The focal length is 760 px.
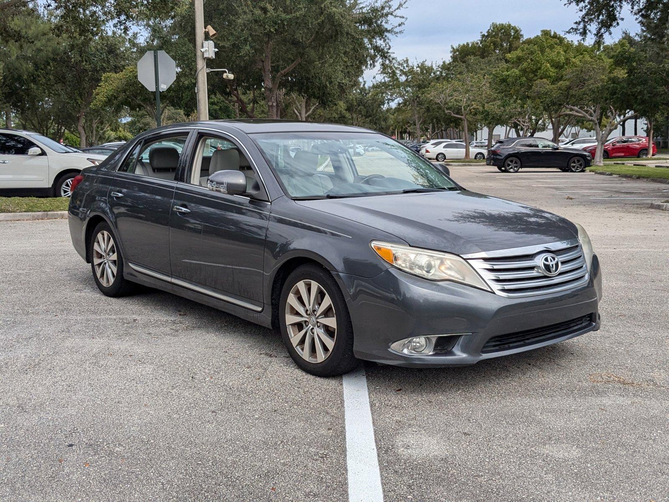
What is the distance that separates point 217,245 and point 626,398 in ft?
9.03

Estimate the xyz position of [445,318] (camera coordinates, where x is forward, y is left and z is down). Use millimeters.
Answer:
(4023, -592, 359)

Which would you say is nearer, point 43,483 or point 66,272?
point 43,483

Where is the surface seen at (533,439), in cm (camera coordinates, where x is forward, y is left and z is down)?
(360, -94, 89)

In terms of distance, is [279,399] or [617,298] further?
[617,298]

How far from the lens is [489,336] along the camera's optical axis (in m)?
4.08

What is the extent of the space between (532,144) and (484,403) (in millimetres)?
30211

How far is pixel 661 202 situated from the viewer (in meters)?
14.9

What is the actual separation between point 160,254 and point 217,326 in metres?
0.71

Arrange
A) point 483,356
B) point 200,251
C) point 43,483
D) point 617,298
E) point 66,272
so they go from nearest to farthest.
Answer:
point 43,483, point 483,356, point 200,251, point 617,298, point 66,272

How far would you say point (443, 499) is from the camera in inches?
118

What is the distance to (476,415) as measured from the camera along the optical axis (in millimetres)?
3920

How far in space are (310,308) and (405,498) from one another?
65.9 inches

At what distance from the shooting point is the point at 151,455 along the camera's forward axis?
3.44 m

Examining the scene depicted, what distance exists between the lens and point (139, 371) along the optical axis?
4676 mm

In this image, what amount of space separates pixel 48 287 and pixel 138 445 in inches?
159

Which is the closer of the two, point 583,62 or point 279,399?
point 279,399

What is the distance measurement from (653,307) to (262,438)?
3.94m

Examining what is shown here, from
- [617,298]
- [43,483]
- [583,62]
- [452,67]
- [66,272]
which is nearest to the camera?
[43,483]

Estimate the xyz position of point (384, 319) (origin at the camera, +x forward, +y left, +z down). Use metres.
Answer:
(4.09, -0.27, 0.37)

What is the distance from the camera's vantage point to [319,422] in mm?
3836

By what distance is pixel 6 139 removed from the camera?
15.1m

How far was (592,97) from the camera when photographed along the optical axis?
34094mm
